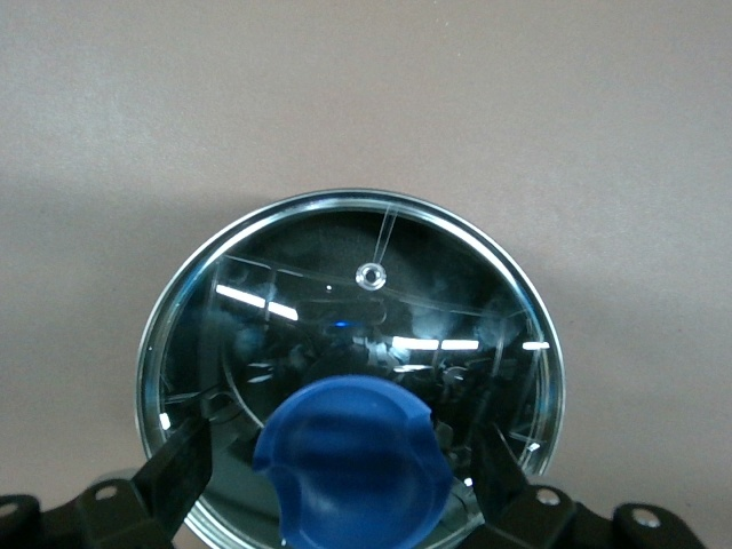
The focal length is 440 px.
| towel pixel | towel not found |
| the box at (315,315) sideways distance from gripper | not in this picture |
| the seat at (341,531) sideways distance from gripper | not found |
